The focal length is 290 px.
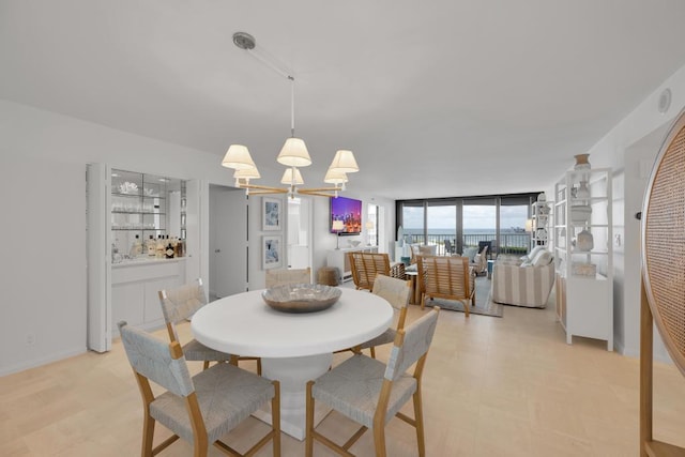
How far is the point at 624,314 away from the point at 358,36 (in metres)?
3.47

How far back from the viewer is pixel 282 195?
16.9 ft

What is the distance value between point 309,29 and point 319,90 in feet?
2.20

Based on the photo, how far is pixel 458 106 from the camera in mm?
2518

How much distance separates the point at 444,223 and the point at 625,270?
7.41 metres

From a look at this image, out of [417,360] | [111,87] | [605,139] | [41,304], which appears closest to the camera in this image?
[417,360]

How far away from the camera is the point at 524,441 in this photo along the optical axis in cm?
169

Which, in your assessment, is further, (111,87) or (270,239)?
(270,239)

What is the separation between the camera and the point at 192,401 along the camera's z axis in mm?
1138

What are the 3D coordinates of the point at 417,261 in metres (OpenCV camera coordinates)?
(1.13, 0.50, 4.38)

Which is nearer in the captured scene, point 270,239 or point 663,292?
point 663,292

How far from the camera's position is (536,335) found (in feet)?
11.1

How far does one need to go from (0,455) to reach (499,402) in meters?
3.04

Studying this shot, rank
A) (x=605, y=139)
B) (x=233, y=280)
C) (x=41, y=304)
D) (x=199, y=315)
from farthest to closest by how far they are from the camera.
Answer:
1. (x=233, y=280)
2. (x=605, y=139)
3. (x=41, y=304)
4. (x=199, y=315)

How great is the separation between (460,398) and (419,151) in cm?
296

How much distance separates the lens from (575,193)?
354 centimetres

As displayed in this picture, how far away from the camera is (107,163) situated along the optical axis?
309 cm

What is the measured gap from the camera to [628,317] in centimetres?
278

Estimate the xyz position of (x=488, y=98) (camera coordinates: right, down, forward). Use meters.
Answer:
(1.19, -1.05, 2.38)

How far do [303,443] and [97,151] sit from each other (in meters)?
3.36

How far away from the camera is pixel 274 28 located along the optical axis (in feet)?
5.08

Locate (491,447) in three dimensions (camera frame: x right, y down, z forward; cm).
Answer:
(84, 123, 164)

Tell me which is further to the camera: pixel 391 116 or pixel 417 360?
pixel 391 116
